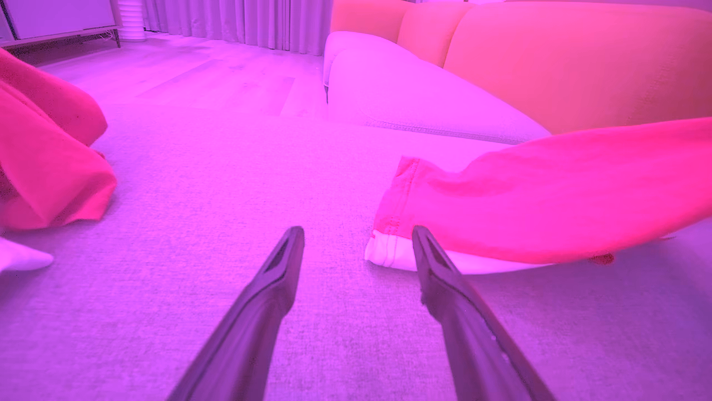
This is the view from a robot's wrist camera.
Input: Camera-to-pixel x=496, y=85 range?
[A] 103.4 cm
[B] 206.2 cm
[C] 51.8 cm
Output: [A]
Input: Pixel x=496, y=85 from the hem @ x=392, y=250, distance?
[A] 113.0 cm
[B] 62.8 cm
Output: [A]
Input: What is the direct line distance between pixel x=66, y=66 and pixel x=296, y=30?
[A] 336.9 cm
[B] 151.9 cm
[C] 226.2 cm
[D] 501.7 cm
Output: [C]
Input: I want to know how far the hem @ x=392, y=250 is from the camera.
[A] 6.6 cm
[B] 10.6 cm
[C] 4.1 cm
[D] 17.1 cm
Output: [D]
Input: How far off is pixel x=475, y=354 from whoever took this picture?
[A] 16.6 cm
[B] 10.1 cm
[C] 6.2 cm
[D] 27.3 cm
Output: [C]
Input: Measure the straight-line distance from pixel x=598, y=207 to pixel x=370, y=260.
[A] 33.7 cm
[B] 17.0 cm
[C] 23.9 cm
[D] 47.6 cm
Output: [B]
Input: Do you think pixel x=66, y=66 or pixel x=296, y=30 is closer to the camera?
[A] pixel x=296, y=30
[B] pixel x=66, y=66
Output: [B]
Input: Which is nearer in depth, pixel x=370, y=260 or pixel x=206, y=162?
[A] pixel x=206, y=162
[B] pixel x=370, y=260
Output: [B]
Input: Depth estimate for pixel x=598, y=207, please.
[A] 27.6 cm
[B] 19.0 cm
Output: [B]
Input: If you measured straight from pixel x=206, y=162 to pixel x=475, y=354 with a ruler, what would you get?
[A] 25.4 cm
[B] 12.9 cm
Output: [A]
